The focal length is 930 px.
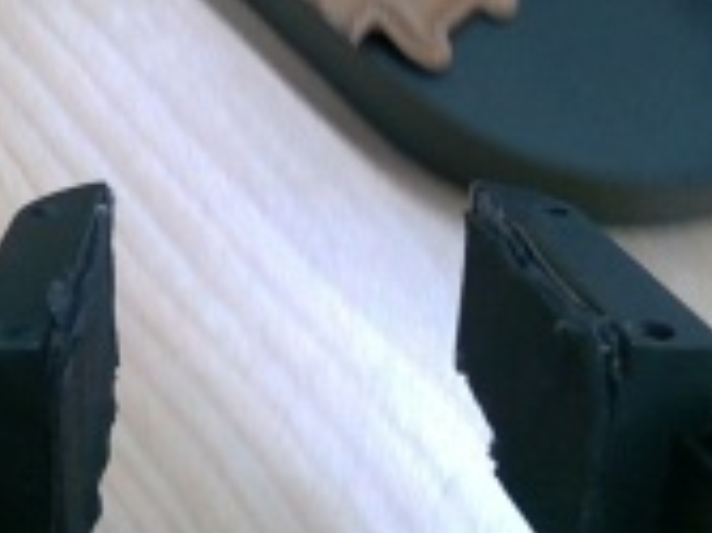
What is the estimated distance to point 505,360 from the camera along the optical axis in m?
0.10

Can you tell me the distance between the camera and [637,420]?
77 millimetres

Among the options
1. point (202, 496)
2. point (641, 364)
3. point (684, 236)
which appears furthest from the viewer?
point (684, 236)

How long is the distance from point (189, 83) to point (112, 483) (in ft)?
0.33

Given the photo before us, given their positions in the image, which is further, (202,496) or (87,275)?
(202,496)

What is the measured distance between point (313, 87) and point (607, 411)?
6.73 inches

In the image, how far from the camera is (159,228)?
0.22 m

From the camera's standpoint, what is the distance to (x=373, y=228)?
224 millimetres

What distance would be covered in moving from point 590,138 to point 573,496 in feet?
0.54

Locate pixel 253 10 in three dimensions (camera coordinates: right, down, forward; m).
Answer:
(-0.027, -0.068, 0.242)

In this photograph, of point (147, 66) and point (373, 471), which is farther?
point (147, 66)

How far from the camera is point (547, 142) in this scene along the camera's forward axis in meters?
0.23

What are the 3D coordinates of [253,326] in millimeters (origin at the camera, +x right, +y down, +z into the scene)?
(-24, 14, 215)

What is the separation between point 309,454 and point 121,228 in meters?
0.07

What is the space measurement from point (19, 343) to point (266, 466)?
0.14 m

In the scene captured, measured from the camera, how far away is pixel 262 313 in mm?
216

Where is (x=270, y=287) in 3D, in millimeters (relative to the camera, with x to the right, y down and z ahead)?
(-21, 5, 218)

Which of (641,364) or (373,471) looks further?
(373,471)

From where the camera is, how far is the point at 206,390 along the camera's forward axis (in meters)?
0.21

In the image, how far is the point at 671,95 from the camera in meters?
0.24

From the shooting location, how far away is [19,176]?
223 mm

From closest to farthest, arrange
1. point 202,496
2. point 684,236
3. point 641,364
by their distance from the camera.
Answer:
1. point 641,364
2. point 202,496
3. point 684,236

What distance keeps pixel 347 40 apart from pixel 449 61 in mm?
35
